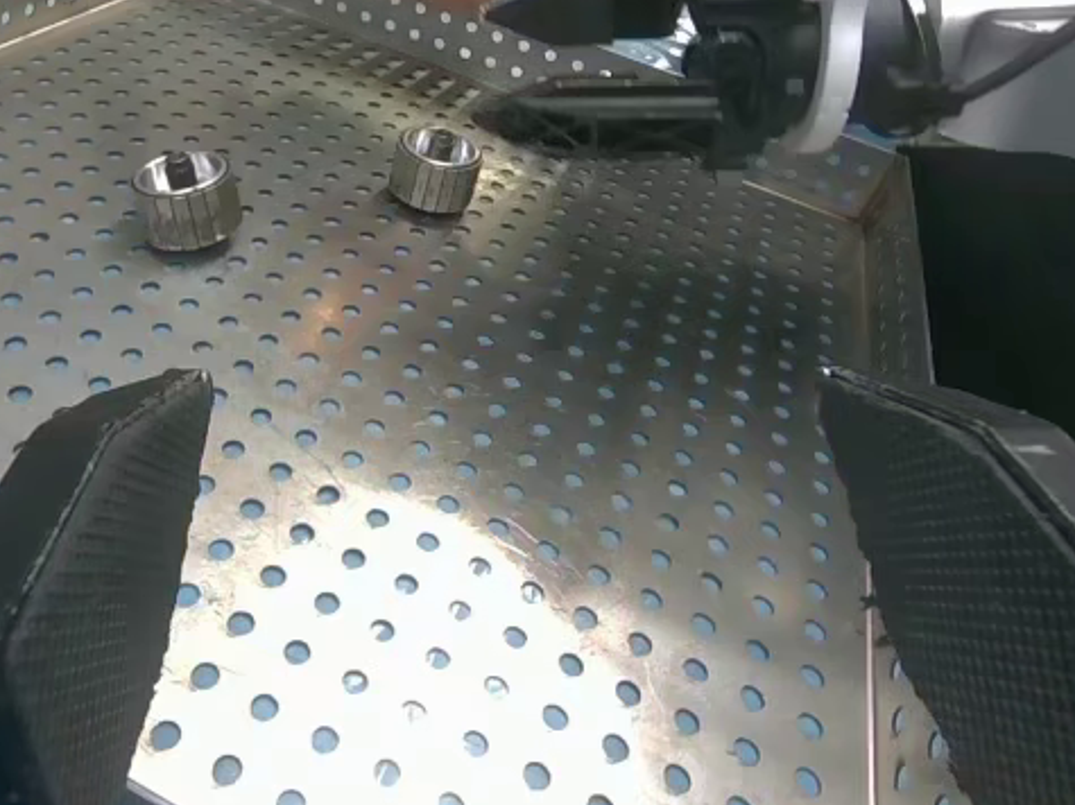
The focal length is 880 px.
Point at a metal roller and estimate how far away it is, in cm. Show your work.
Position in the image: (433, 166)
Opposite edges: (425, 212), (445, 130)
Size in the image = √((445 − 425)² + (212 − 130)²) = 84 px
Actual size ≈ 3.4 cm
Distance from the camera = focal length × actual size / size in the image = 880 × 3.4 / 84 = 35.6 cm
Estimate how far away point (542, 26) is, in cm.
35.6
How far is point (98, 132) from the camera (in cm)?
35.6
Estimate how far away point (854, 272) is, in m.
0.39
